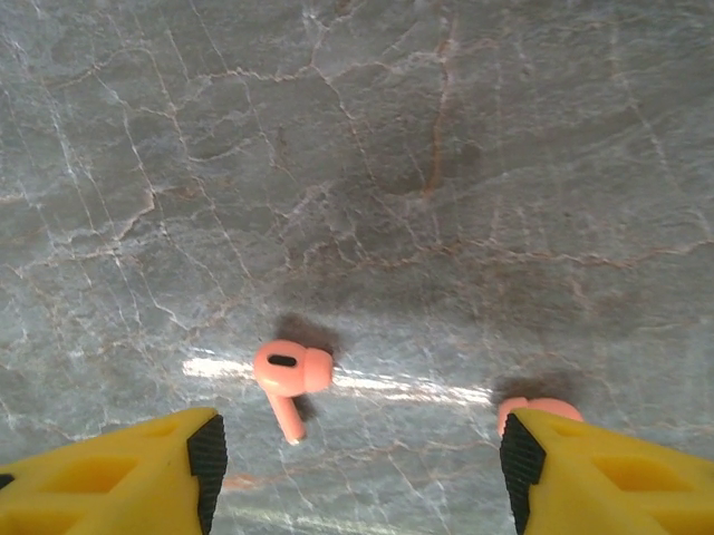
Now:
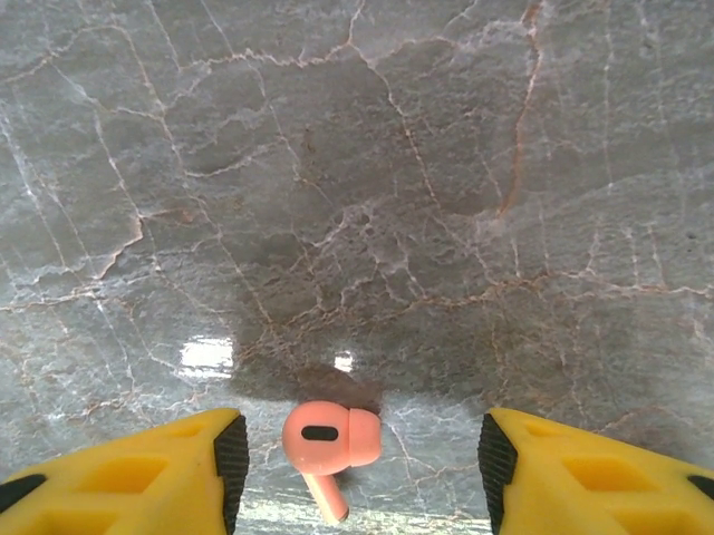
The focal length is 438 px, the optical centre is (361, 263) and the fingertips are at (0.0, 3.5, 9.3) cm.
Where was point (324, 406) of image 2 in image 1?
[288, 343]
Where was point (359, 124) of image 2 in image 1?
[319, 124]
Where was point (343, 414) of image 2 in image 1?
[302, 350]
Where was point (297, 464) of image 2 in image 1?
[263, 385]
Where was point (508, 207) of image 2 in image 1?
[429, 190]
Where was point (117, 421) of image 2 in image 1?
[125, 359]
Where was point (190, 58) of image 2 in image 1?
[196, 73]
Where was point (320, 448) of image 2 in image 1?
[282, 373]
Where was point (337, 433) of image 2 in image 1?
[296, 362]
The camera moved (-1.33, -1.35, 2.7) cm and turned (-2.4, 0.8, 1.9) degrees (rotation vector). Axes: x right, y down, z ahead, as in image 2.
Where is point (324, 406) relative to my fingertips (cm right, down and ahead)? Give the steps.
Same point in image 1: (288, 343)
Lens distortion: small
Corrected for the turn = (288, 343) rotated by (2.4, -0.8, -1.9) degrees = (285, 327)
Shift in y = 327 − 406 = -79 px
Pixels from centre = 327 − 263 = 64 px
Depth = (focal length × move down − pixels from centre × move ahead) / shift = (438 × (-1.35) − 64 × 2.7) / (-79) = (-591.3 − 172.8) / (-79) = -764.1 / (-79) = 9.7 cm
Right of the camera = (x − centre x) × depth / focal length = (324 − 361) × 9.7 / 438 = -0.8 cm
Down from the camera = (y − centre y) × depth / focal length = (406 − 263) × 9.7 / 438 = 3.2 cm
Offset = (right, down, depth) − fingertips = (-0.8, 3.2, 9.7) − (0.0, 3.5, 9.3) = (-0.8, -0.3, 0.4) cm
Between the fingers? yes
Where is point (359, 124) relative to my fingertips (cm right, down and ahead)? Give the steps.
Same point in image 1: (319, 124)
Lens distortion: small
Corrected for the turn = (319, 124) rotated by (2.4, -0.8, -1.9) degrees = (307, 105)
Shift in x = 307 − 359 = -52 px
Pixels from centre = 307 − 361 = -54 px
Depth = (focal length × move right − pixels from centre × move ahead) / shift = (438 × (-1.33) − (-54) × 2.7) / (-52) = (-582.54 − (-145.8)) / (-52) = -436.74 / (-52) = 8.4 cm
Right of the camera = (x − centre x) × depth / focal length = (359 − 361) × 8.4 / 438 = 0.0 cm
Down from the camera = (y − centre y) × depth / focal length = (124 − 263) × 8.4 / 438 = -2.7 cm
Offset = (right, down, depth) − fingertips = (0.0, -2.7, 8.4) − (0.0, 3.5, 9.3) = (0.0, -6.2, -0.9) cm
Between the fingers? no
